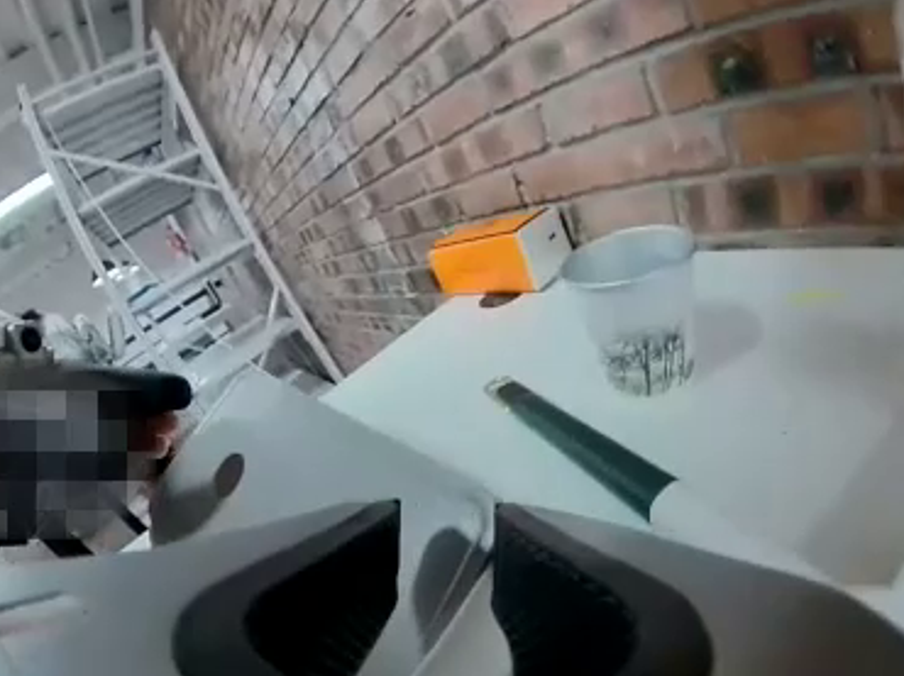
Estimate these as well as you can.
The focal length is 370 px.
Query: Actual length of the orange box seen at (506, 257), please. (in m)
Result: 0.180 metres.
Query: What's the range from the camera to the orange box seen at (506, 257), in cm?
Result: 40.1 centimetres.
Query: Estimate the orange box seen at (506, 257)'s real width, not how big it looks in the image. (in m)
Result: 0.081 metres.
